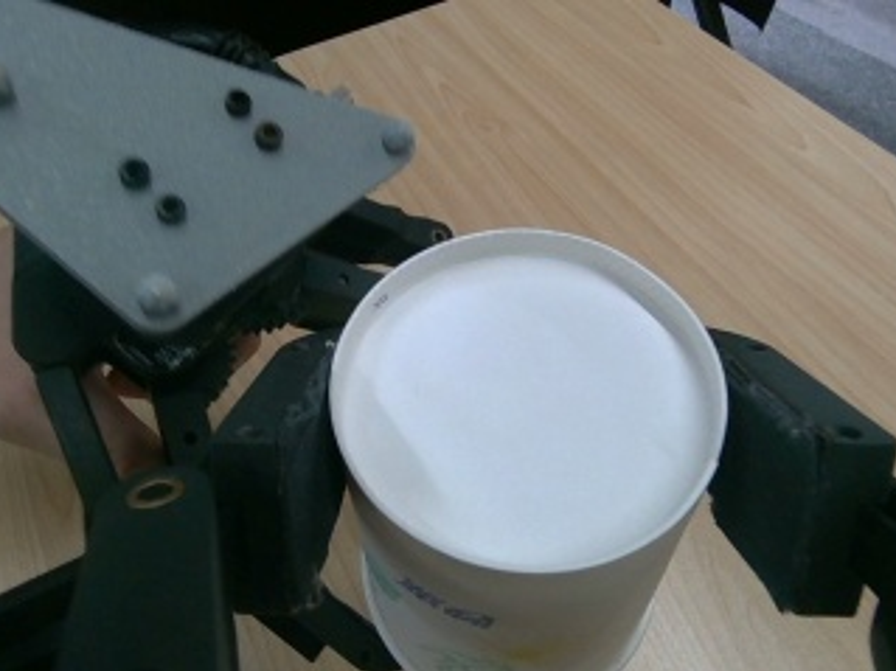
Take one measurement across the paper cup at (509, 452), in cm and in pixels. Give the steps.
Actual span ≈ 4.6 cm
Opposite edges: (344, 452), (717, 452)
Span in pixels = 717 - 344 = 373 px
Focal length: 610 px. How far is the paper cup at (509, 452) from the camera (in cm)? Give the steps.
Distance = focal length · actual span / span in pixels = 610 · 4.6 / 373 = 7.5 cm
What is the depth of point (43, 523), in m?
0.27
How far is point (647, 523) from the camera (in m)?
0.07
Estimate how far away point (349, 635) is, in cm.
14.8
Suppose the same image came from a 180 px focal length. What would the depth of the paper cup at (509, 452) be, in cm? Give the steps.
Distance = focal length · actual span / span in pixels = 180 · 4.6 / 373 = 2.2 cm
